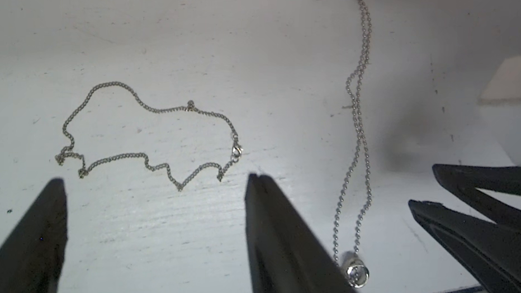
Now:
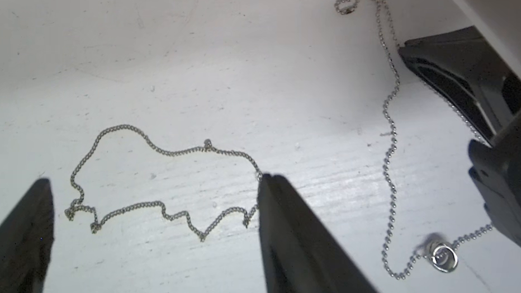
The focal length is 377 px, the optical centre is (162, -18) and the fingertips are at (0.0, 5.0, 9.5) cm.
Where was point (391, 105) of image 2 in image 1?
[353, 82]
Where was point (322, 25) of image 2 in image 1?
[299, 7]
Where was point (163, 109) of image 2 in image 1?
[152, 70]
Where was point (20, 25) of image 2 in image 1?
out of view
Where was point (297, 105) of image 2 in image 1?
[272, 76]
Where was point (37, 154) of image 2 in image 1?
[33, 102]
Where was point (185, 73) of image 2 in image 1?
[174, 39]
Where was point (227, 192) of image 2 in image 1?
[205, 149]
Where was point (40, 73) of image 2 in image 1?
[41, 29]
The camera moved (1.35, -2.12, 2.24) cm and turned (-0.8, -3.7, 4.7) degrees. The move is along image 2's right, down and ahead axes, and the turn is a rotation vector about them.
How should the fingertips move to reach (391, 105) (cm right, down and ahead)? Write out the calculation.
In image 1: (353, 82)
Lens distortion: small
With the camera's turn undone = (353, 82) rotated by (0.8, 3.7, -4.7) degrees = (392, 62)
Shift in y = 62 − 105 = -43 px
Pixels from centre = 62 − (-18) = 80 px
Depth = (focal length × move down − pixels from centre × move ahead) ÷ shift = (377 × (-2.12) − 80 × 2.24) ÷ (-43) = (-799.24 − 179.2) ÷ (-43) = -978.44 ÷ (-43) = 22.8 cm
Right of the camera ≈ 13.9 cm
Down from the camera ≈ 7.0 cm
Offset = (right, down, depth) − fingertips = (13.9, 7.0, 22.8) − (0.0, 5.0, 9.5) = (13.9, 2.0, 13.3) cm
Between the fingers? no
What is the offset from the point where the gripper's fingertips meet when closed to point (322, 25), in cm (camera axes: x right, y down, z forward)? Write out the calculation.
In image 1: (299, 7)
Lens distortion: small
With the camera's turn undone = (299, 7) rotated by (0.8, 3.7, -4.7) degrees = (329, -10)
Shift in y = -10 − 25 = -35 px
Pixels from centre = -10 − (-18) = 8 px
Depth = (focal length × move down − pixels from centre × move ahead) ÷ shift = (377 × (-2.12) − 8 × 2.24) ÷ (-35) = (-799.24 − 17.92) ÷ (-35) = -817.16 ÷ (-35) = 23.3 cm
Right of the camera ≈ 9.9 cm
Down from the camera ≈ 2.5 cm
Offset = (right, down, depth) − fingertips = (9.9, 2.5, 23.3) − (0.0, 5.0, 9.5) = (9.9, -2.5, 13.8) cm
Between the fingers? no
